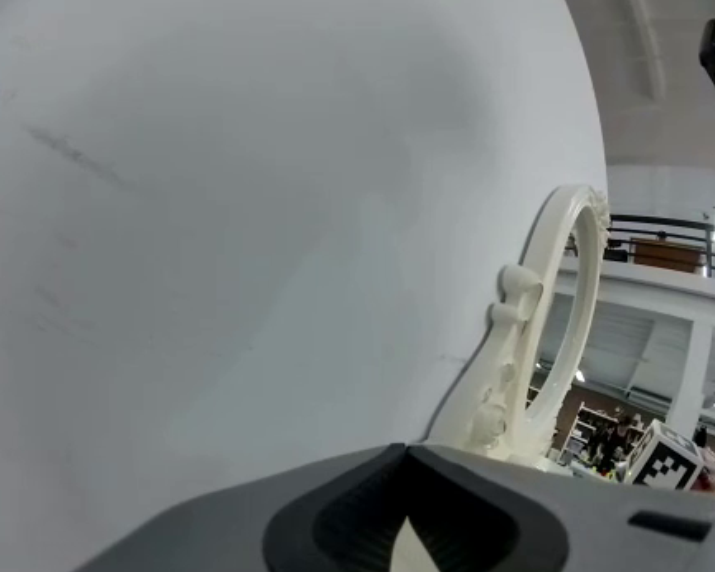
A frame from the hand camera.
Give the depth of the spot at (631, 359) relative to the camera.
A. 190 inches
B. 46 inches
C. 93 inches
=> C
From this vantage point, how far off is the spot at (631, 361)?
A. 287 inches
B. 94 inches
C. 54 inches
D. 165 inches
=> B
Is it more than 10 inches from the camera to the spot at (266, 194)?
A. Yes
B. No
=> B
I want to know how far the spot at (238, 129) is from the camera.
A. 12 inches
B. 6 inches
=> B
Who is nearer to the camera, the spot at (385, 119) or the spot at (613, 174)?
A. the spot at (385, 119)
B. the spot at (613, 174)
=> A
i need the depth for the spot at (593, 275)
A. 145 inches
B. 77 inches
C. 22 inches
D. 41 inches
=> C
